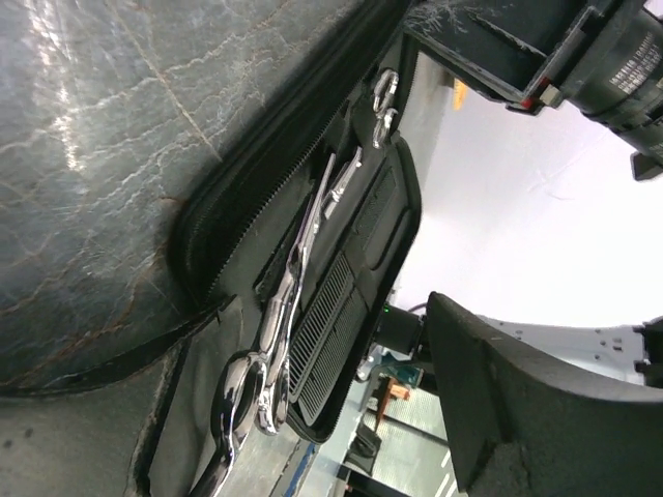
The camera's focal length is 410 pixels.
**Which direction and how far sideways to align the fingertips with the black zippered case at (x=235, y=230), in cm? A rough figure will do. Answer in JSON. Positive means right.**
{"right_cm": -3}

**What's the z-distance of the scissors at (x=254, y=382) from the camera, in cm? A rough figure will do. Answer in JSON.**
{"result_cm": 13}

